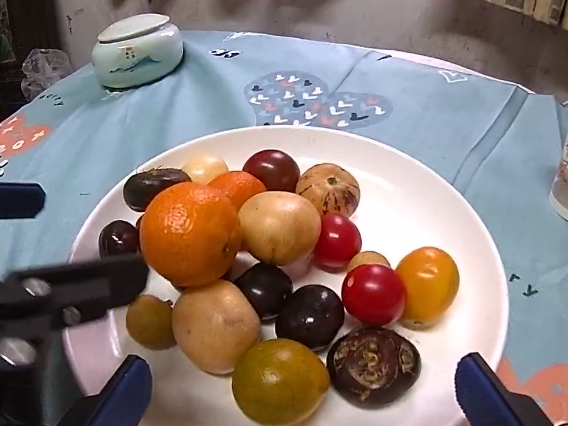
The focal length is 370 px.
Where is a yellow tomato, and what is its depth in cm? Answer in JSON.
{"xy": [428, 271], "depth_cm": 18.1}
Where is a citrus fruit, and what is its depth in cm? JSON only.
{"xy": [189, 225], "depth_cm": 14.5}
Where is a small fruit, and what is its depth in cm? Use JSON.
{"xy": [281, 382], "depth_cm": 14.1}
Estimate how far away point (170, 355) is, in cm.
18.0
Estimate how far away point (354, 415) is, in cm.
16.3
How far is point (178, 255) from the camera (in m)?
0.146
